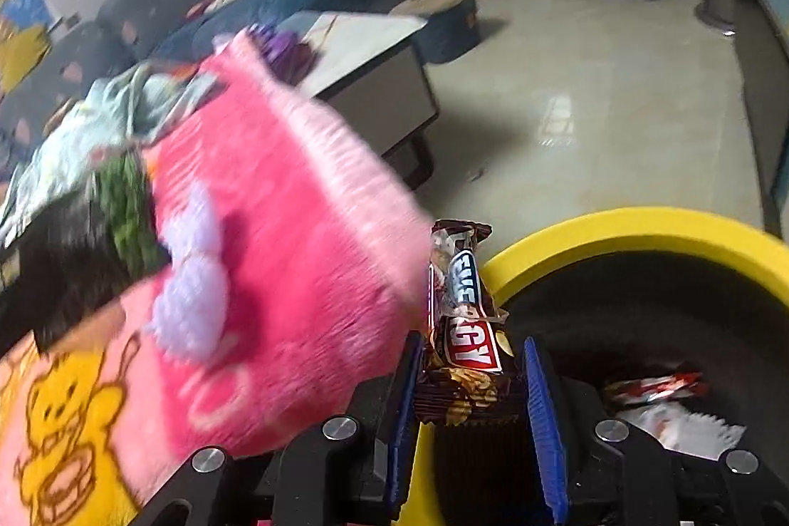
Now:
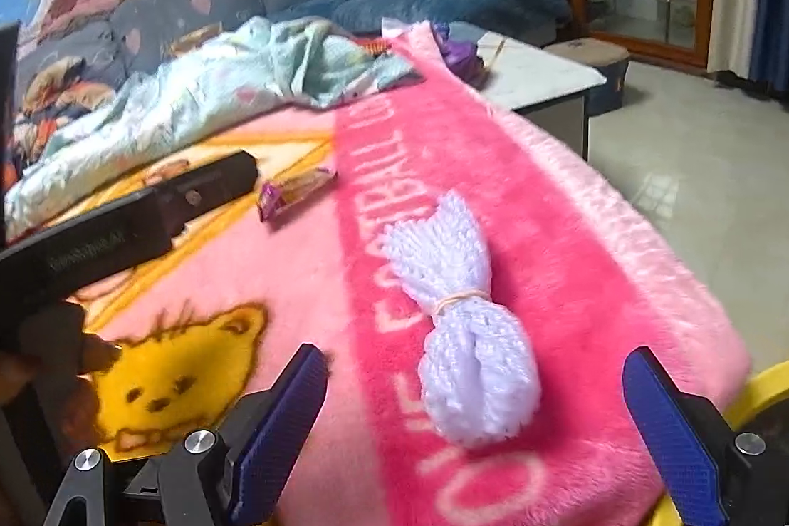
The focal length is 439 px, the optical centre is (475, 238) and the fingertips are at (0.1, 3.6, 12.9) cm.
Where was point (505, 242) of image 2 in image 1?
[250, 205]
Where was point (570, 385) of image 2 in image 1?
[270, 303]
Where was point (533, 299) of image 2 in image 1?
[259, 243]
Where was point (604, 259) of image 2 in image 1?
[313, 191]
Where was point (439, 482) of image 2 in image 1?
[189, 400]
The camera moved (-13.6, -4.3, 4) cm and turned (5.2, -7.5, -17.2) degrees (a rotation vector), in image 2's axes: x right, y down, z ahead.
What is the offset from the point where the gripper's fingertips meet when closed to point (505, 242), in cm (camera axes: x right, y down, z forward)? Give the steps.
Match in image 1: (250, 205)
Lens distortion: too large to triangulate
Depth ≈ 27.5 cm
Right of the camera = (x − centre x) × depth / focal length = (505 − 475) × 27.5 / 439 = 1.9 cm
Down from the camera = (y − centre y) × depth / focal length = (242 − 238) × 27.5 / 439 = 0.3 cm
From the fingertips = (right, down, depth) − fingertips = (1.9, 0.3, 27.5) − (0.1, 3.6, 12.9) = (1.8, -3.3, 14.6) cm
Would the fingertips close on that exact spot? no
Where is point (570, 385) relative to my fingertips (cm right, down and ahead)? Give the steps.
Match in image 1: (270, 303)
Lens distortion: too large to triangulate
Depth ≈ 19.1 cm
Right of the camera ≈ 4.4 cm
Down from the camera ≈ 6.8 cm
From the fingertips = (right, down, depth) − fingertips = (4.4, 6.8, 19.1) − (0.1, 3.6, 12.9) = (4.3, 3.2, 6.2) cm
Would the fingertips close on that exact spot? no
